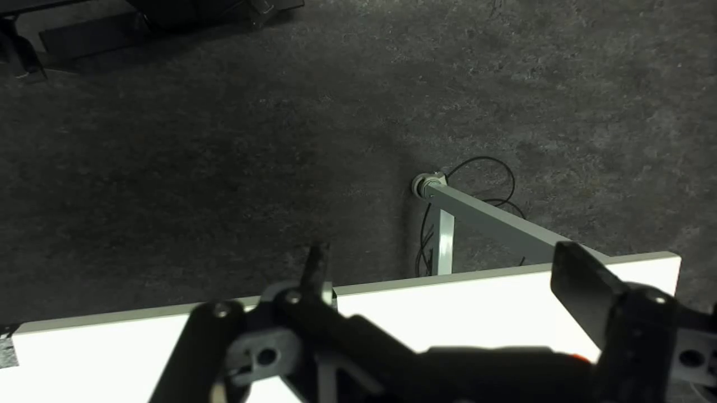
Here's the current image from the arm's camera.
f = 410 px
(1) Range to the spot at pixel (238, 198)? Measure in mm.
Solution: 1202 mm
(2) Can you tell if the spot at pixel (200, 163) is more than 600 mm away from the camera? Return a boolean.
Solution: true
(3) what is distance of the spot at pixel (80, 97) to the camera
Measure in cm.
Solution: 105.0 cm
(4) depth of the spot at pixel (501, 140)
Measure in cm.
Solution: 134.9 cm
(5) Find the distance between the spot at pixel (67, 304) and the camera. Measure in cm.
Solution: 117.0 cm
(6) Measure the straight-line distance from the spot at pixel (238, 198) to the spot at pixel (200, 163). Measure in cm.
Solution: 14.5 cm
